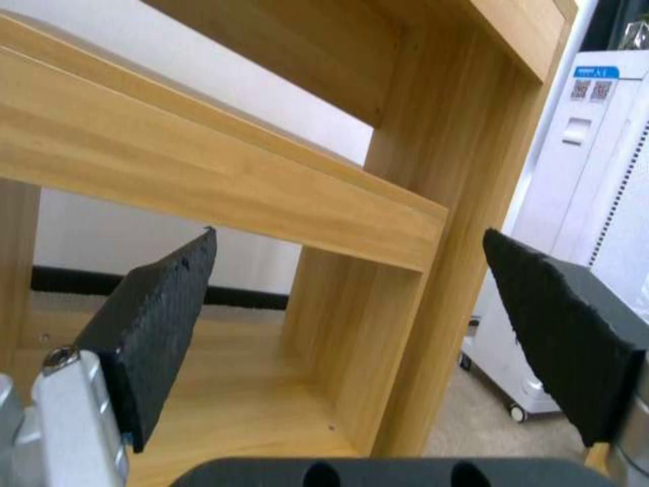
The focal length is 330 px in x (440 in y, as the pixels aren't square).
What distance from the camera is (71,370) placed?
6.5 centimetres

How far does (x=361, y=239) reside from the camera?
0.414m

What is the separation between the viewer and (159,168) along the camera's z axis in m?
0.275

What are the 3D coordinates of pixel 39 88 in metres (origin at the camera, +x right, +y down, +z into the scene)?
(-0.195, -0.080, 0.223)

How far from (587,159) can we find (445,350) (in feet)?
2.476

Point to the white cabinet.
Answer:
(595, 72)

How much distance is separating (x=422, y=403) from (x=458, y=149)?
0.314 metres

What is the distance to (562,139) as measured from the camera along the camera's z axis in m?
0.988

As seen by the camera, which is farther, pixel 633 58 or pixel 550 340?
pixel 633 58

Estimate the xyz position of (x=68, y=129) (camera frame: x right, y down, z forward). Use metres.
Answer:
(-0.187, -0.063, 0.237)

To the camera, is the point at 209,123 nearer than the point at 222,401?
Yes

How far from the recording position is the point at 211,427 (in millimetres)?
480

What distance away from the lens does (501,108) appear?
1.531ft

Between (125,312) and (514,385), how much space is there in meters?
1.220

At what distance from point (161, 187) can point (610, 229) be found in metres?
1.107

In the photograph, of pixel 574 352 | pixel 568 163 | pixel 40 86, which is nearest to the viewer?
pixel 574 352

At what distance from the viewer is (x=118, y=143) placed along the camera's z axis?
25.5cm

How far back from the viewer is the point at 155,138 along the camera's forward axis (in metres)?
0.267
